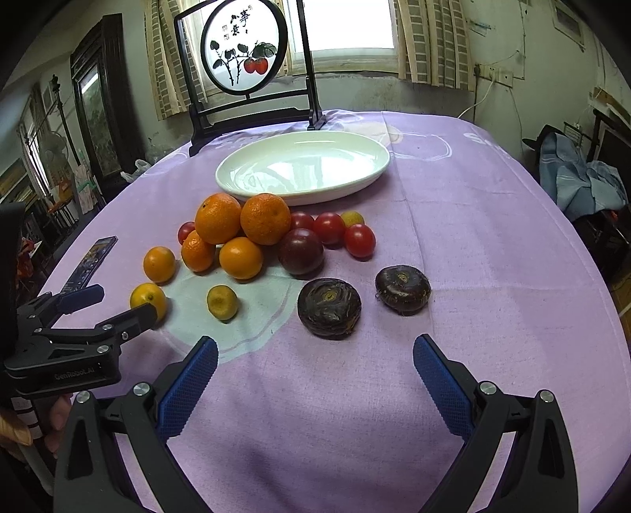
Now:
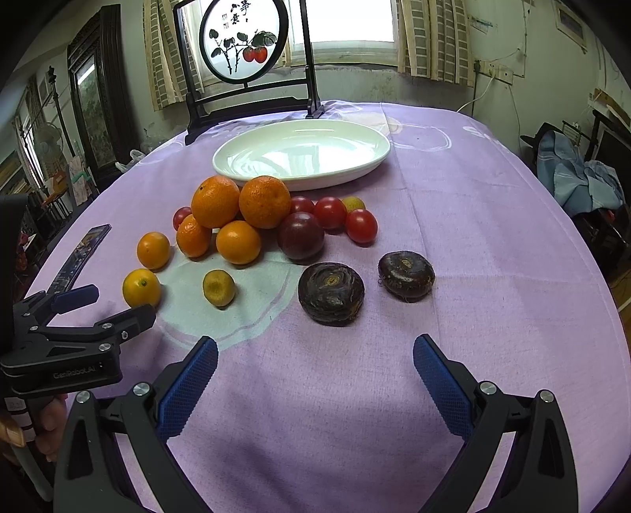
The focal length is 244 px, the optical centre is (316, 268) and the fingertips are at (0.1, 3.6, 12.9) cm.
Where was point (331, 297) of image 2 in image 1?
[328, 313]
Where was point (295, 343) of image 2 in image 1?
[294, 355]
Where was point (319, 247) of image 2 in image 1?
[319, 262]
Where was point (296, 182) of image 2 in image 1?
[297, 197]
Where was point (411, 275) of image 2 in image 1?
[407, 289]
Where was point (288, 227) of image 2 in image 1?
[288, 243]
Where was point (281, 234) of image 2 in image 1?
[281, 250]
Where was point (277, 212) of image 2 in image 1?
[278, 229]
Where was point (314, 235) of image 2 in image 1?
[313, 251]
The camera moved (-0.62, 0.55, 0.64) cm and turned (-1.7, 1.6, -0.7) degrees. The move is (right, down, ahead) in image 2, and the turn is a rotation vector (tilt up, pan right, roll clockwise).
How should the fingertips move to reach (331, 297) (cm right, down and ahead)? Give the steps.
In image 1: (328, 313)
Lens distortion: small
With the camera's turn undone = (328, 313) rotated by (1.7, -1.6, 0.7) degrees = (321, 306)
Shift in x = 321 − 331 = -10 px
Pixels from centre = 321 − 316 = 5 px
Depth = (focal length × move right − pixels from centre × move ahead) ÷ shift = (244 × (-0.62) − 5 × 0.64) ÷ (-10) = (-151.28 − 3.2) ÷ (-10) = -154.48 ÷ (-10) = 15.4 cm
Right of the camera = (x − centre x) × depth ÷ focal length = (331 − 316) × 15.4 ÷ 244 = 0.9 cm
Down from the camera = (y − centre y) × depth ÷ focal length = (297 − 268) × 15.4 ÷ 244 = 1.8 cm
From the fingertips = (right, down, depth) − fingertips = (0.9, 1.8, 15.4) − (0.1, 3.6, 12.9) = (0.8, -1.8, 2.5) cm
Would the fingertips close on that exact spot? no
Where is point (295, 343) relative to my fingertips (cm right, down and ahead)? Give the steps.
In image 1: (294, 355)
Lens distortion: small
With the camera's turn undone = (294, 355) rotated by (1.7, -1.6, 0.7) degrees = (286, 347)
Shift in x = 286 − 295 = -9 px, too small to triangulate
Depth ≈ 15.3 cm
Right of the camera = (x − centre x) × depth ÷ focal length = (295 − 316) × 15.3 ÷ 244 = -1.3 cm
Down from the camera = (y − centre y) × depth ÷ focal length = (343 − 268) × 15.3 ÷ 244 = 4.7 cm
From the fingertips = (right, down, depth) − fingertips = (-1.3, 4.7, 15.3) − (0.1, 3.6, 12.9) = (-1.4, 1.1, 2.4) cm
Would the fingertips close on that exact spot? no
